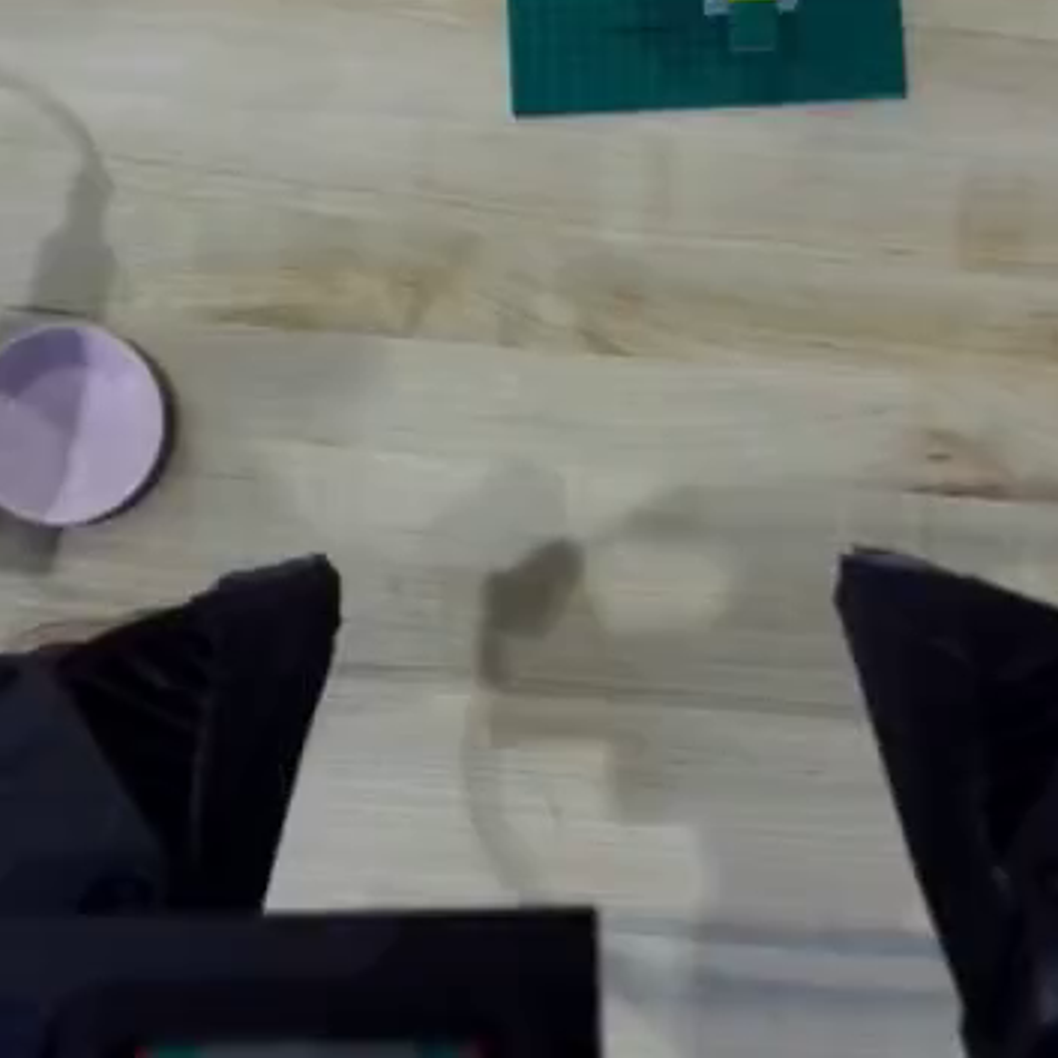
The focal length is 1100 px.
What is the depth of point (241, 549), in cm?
43.4
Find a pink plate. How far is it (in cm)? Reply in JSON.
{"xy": [64, 409], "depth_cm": 43.4}
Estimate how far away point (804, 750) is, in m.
0.427
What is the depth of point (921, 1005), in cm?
42.0
